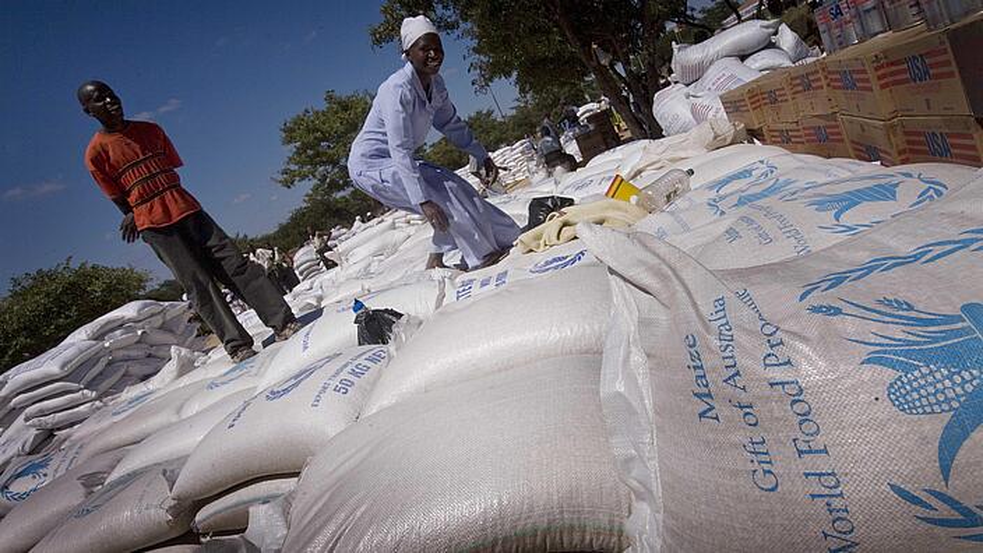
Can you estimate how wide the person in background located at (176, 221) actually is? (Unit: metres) Somewhere near 0.42 m.
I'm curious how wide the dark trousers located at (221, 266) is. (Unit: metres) It measures about 0.37 m.
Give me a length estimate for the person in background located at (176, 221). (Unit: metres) 1.67 m end to end.
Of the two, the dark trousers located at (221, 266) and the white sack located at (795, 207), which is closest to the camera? Looks like the white sack.
